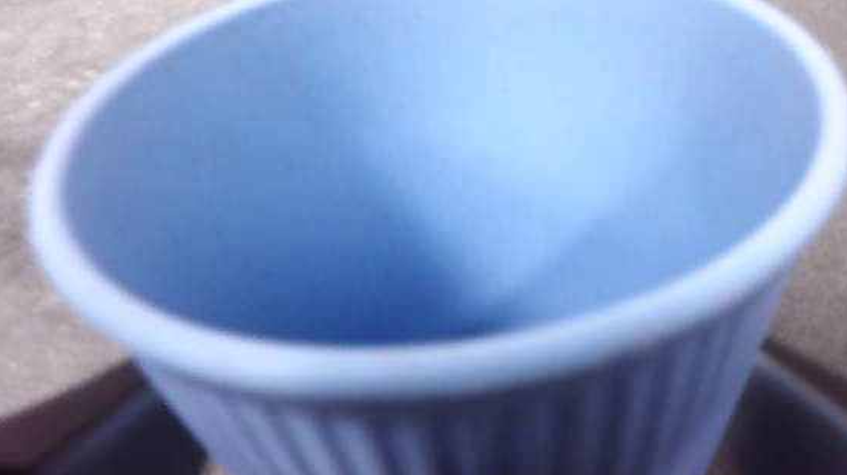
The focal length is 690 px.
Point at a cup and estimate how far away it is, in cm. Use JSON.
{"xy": [448, 271], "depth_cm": 13.0}
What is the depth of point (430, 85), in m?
0.115
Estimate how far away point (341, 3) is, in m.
0.106
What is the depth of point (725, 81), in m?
0.088
